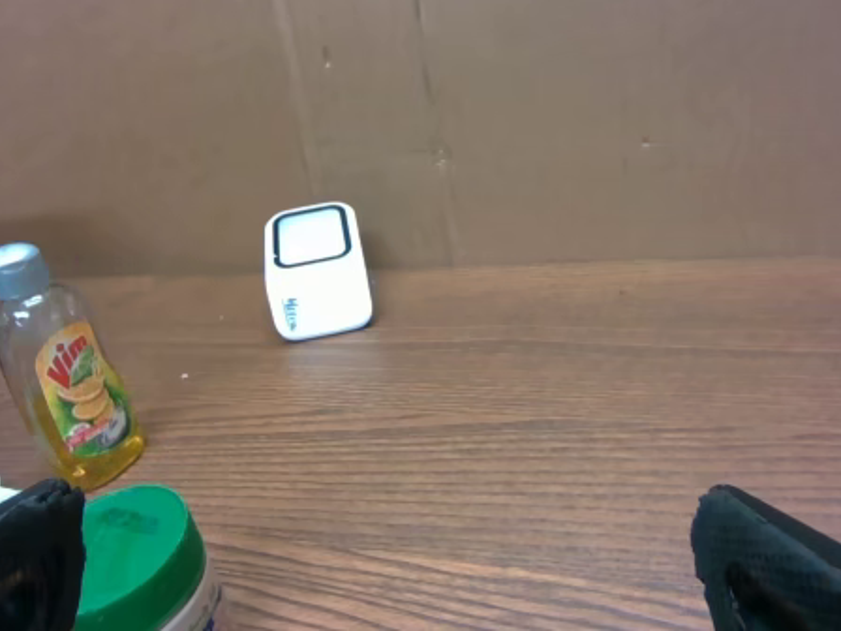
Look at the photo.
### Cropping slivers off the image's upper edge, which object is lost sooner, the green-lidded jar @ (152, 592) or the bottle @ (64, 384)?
the bottle

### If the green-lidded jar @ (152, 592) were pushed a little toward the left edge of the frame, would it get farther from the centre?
yes

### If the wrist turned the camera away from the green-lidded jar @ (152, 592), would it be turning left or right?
right

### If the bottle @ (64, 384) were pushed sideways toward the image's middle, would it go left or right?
right

